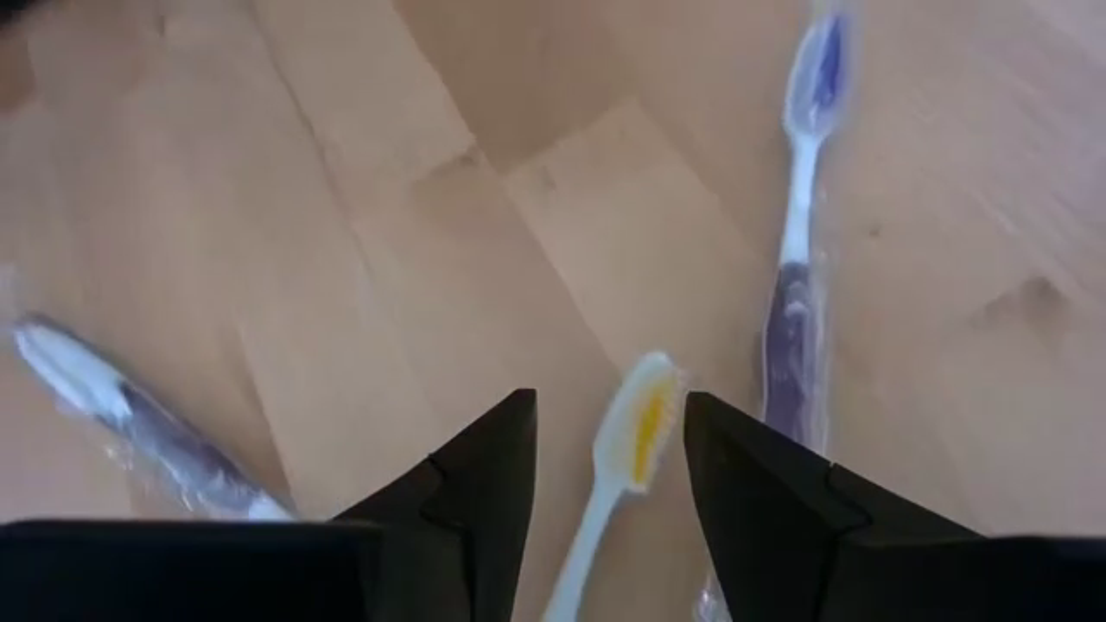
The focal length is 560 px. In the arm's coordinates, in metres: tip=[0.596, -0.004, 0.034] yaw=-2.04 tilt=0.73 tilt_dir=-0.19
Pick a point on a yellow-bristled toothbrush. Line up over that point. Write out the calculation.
Yellow-bristled toothbrush: at (626, 439)
Spot straight below the gripper: (628, 432)
Error right in the picture ≈ 0.000 m
Error up in the picture ≈ -0.001 m
Picture right, in the arm's axes = (cos(yaw), sin(yaw)) = (cos(-2.04), sin(-2.04)) = (-0.452, -0.892)
Picture up, in the arm's axes = (-sin(yaw), cos(yaw)) = (0.892, -0.452)
Move = error right × picture right + error up × picture up = 0.000 × (-0.452, -0.892) + (-0.001) × (0.892, -0.452) = (-0.001, 0.000) m
Goal = tip + move = (0.596, -0.004) + (-0.001, 0.000) = (0.595, -0.004) m
Length of the move = √((-0.001)² + 0.000²) = 0.001 m
Already lined up (within 0.02 m)? 0.001 < 0.02, so yes
